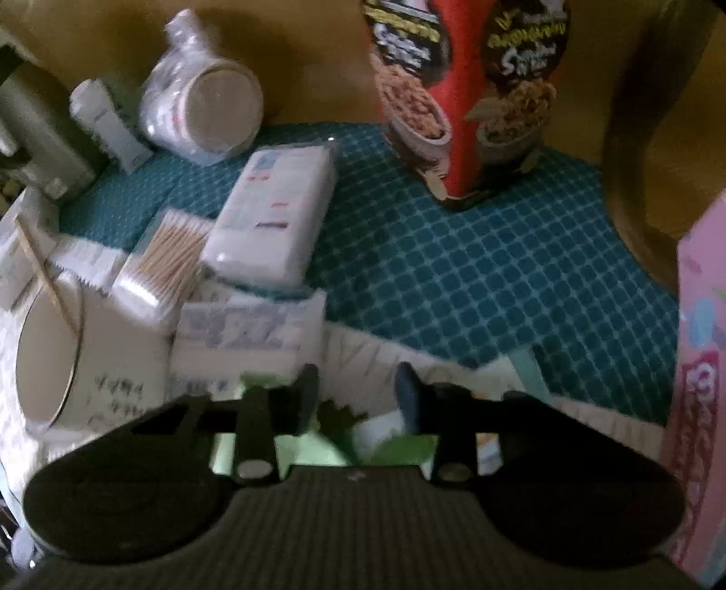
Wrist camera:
**Question:** Is the surface at 500,269 less than 300 millimetres away from where the picture was taken? (Y/N)
**Answer:** Y.

**Question:** Depth comparison between the teal checked mat at 477,272 and the red box at 458,91: which is farther?
**Answer:** The teal checked mat.

**Question:** For this image, determine the depth of the surface at 563,213.
**Answer:** 178 millimetres.

**Question:** Where along the depth axis is the white tissue pack at 272,218, counting from the camera?
**Answer:** 171 millimetres.

**Question:** camera to the surface at 395,405 distance pls
**Answer:** 152 millimetres.

**Question:** Checking: how far is the surface at 118,255 from my camera right now?
**Answer:** 236 millimetres.

**Question:** Checking: how far is the surface at 473,207 from my camera right now?
**Answer:** 189 millimetres.

**Question:** Tell me which of the surface at 493,88 and the surface at 424,194 sits nearer to the lens.
**Answer:** The surface at 493,88.

